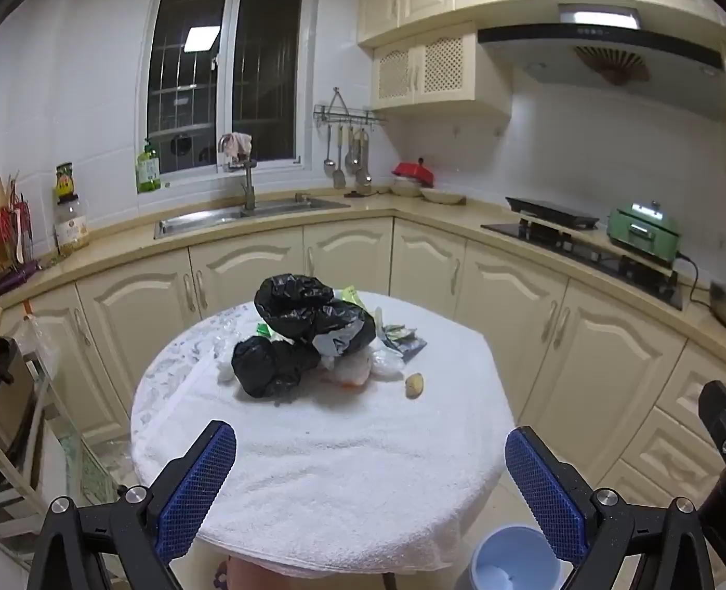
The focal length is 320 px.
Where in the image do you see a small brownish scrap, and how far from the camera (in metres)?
[414, 384], 0.439 metres

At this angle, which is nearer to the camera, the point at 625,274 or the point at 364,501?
the point at 364,501

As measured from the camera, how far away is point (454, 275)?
3.937 ft

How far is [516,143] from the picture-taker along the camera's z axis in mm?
1352

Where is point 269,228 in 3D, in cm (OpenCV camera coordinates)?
(-33.8, -24.8, 113.8)

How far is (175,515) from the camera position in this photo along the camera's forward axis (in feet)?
0.193

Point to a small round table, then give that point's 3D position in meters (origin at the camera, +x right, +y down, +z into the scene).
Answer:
(315, 469), at (-0.050, 0.178, 0.297)

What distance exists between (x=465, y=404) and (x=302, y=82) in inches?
70.63

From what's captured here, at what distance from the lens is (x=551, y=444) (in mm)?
938

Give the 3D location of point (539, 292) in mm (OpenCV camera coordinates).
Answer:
(549, -20, 911)

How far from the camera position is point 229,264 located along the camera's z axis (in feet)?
3.645

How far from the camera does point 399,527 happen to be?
0.234 m

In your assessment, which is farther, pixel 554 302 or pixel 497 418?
pixel 554 302

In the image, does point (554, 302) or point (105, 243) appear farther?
point (105, 243)

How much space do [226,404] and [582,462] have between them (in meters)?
1.122

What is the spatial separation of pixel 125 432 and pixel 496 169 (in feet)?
6.915

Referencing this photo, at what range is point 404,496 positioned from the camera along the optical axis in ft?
0.881

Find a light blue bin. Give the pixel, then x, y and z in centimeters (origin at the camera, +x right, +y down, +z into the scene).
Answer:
(511, 573), at (44.1, 79.5, 61.0)

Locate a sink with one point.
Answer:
[243, 214]

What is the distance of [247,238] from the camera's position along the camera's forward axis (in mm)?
1114

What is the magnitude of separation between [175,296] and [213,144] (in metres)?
0.895
